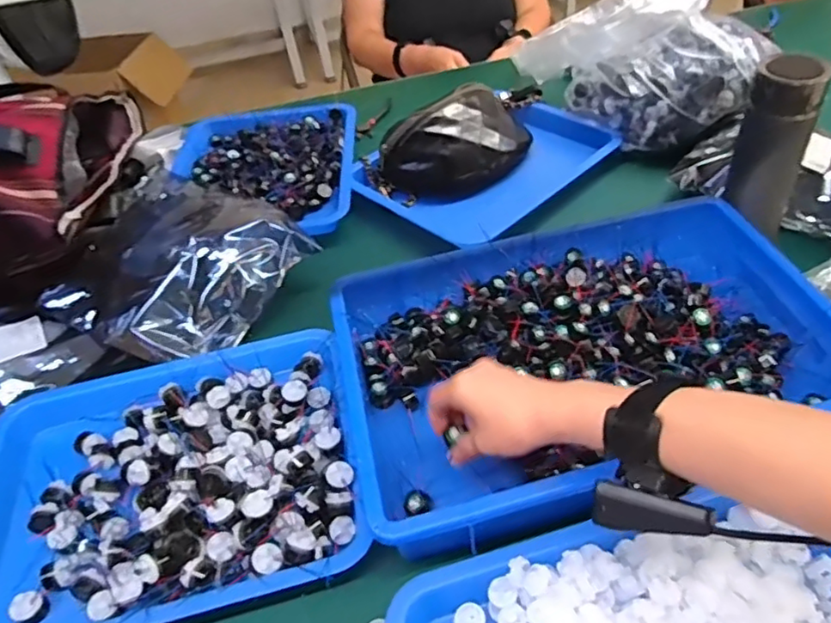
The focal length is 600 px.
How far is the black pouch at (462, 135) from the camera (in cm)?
80.7
